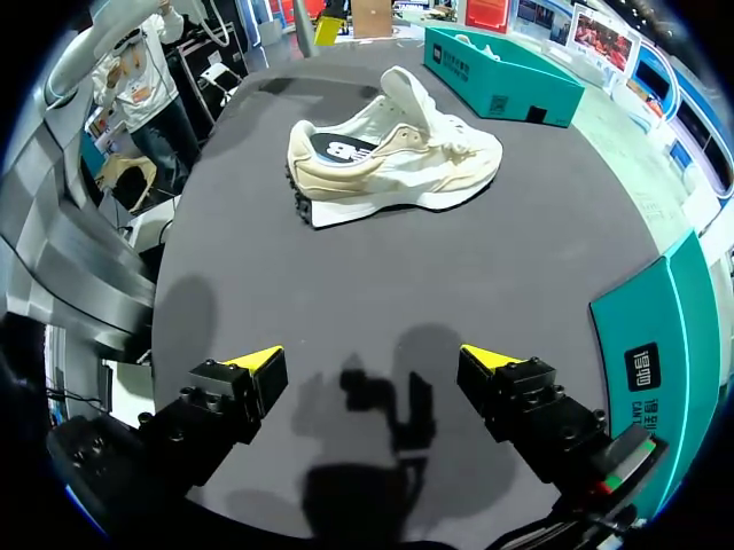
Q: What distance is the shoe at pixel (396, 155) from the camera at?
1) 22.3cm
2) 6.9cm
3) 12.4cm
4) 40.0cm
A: 1) 22.3cm
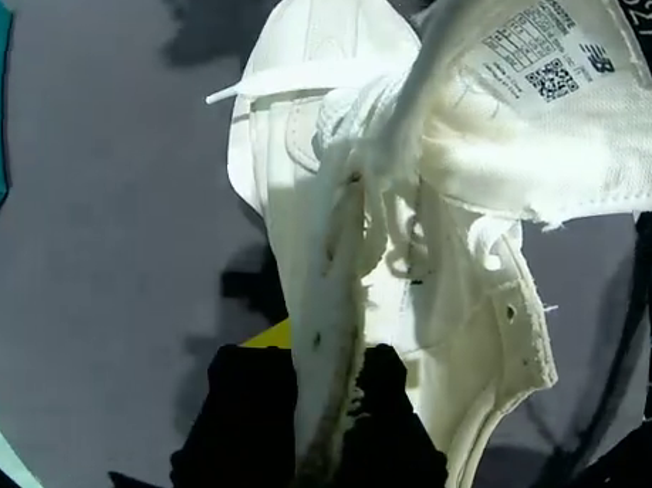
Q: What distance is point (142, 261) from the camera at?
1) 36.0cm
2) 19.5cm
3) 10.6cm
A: 2) 19.5cm
